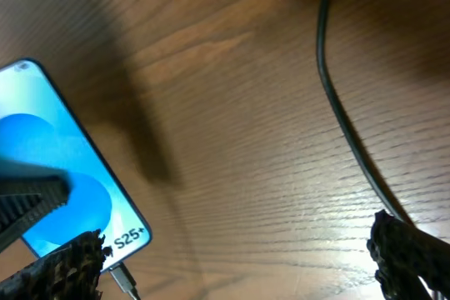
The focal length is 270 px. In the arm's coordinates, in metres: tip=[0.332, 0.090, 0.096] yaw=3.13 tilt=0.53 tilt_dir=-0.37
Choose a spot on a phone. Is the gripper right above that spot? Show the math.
Phone: pixel (22, 129)
Going straight down, the gripper lands at: (301, 166)
Gap right in the picture: about -0.151 m
Gap up in the picture: about 0.027 m
Picture right, in the arm's axes = (cos(yaw), sin(yaw)) = (cos(3.13), sin(3.13)) = (-1.000, 0.012)
Picture up, in the arm's axes = (-sin(yaw), cos(yaw)) = (-0.012, -1.000)
Move = gap right * picture right + gap up * picture up = -0.151 * (-1.000, 0.012) + 0.027 * (-0.012, -1.000) = (0.151, -0.029) m
New position = tip + move = (0.332, 0.090) + (0.151, -0.029) = (0.483, 0.061) m
Length of the move = sqrt(0.151^2 + (-0.029)^2) = 0.154 m
Lined up (within 0.02 m)? 0.154 >= 0.02, so no
